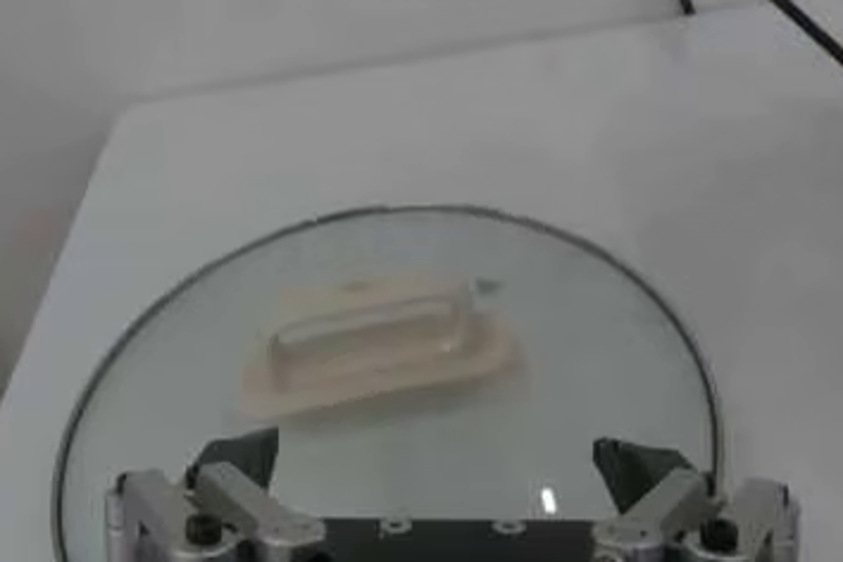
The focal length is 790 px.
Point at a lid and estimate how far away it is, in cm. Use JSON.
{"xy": [422, 444], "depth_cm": 32.1}
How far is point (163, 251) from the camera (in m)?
0.457
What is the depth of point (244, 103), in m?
0.586
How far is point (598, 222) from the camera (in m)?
0.428
